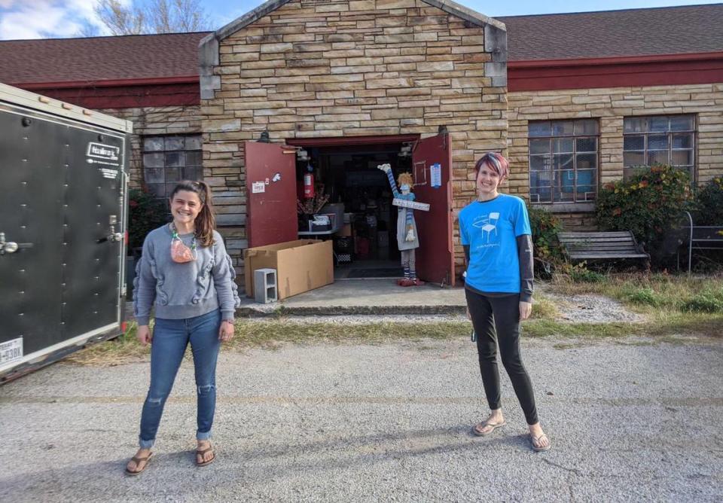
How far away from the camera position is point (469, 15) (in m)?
8.62

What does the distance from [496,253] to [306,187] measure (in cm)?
725

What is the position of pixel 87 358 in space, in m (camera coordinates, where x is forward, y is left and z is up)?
(5.58, 2.88, -1.13)

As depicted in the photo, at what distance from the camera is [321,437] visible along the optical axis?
142 inches

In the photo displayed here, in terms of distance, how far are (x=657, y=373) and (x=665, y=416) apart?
3.41 feet

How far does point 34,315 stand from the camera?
4441 mm

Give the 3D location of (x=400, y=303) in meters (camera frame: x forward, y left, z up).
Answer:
(7.41, -0.54, -0.73)

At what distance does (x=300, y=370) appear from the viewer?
511cm

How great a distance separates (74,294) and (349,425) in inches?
116

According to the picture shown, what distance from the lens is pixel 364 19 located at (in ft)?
28.8

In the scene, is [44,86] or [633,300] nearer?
[633,300]

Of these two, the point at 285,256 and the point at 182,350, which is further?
the point at 285,256

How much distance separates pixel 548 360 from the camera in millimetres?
5223

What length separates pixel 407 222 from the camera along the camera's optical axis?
862 centimetres

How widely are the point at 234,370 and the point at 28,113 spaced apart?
9.34 feet

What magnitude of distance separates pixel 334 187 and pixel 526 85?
519 centimetres

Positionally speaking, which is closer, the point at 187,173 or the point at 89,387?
the point at 89,387

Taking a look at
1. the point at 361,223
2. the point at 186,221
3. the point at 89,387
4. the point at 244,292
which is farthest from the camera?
the point at 361,223

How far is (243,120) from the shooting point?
8.95 m

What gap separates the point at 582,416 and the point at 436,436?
1137mm

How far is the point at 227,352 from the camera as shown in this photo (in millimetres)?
5750

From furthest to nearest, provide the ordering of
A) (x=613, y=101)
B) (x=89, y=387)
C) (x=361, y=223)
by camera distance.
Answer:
(x=361, y=223), (x=613, y=101), (x=89, y=387)

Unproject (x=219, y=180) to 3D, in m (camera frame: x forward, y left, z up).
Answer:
(9.08, 2.43, 1.22)
